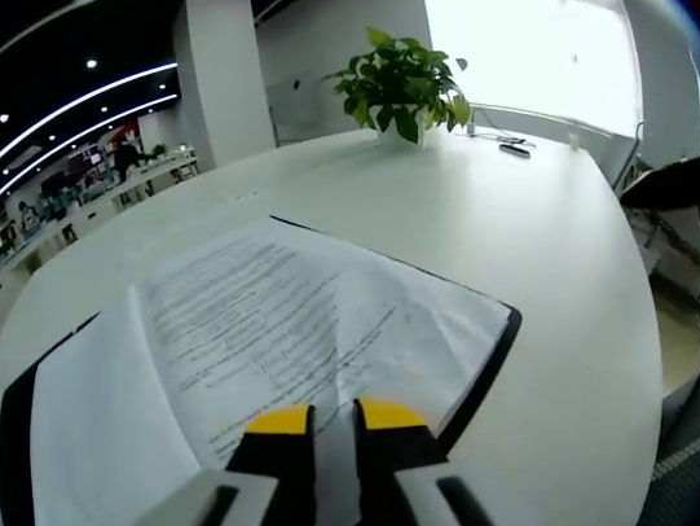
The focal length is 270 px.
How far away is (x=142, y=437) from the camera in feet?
0.315

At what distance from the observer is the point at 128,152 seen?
2789 mm

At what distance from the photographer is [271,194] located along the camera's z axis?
1.474 feet

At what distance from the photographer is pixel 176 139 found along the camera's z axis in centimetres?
514.1

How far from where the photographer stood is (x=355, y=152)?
0.711 metres

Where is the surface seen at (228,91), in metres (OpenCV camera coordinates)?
(-1.169, -1.735, 2.124)

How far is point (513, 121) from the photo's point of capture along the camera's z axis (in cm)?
162.5

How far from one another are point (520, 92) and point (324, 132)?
6.999 ft

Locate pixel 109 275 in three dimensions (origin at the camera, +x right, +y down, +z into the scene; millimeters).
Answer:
(-359, 12, 289)

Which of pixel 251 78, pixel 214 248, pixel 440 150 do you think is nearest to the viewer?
pixel 214 248

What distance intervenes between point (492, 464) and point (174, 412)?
0.168 metres

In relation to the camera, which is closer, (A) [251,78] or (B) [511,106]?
(B) [511,106]

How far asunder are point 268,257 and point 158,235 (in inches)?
11.84

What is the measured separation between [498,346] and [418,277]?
0.074 m

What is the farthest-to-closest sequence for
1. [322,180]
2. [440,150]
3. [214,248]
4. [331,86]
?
[331,86] > [440,150] > [322,180] > [214,248]

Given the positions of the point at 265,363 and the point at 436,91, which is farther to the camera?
the point at 436,91

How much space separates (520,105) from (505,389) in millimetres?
2307

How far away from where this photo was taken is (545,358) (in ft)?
0.428

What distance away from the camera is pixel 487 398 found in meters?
0.119

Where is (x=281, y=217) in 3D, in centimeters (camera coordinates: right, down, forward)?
(-9.1, -6.2, 35.2)

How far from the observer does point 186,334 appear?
0.531 ft

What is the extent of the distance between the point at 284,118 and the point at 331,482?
12.170 ft

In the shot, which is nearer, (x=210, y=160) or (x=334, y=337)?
(x=334, y=337)
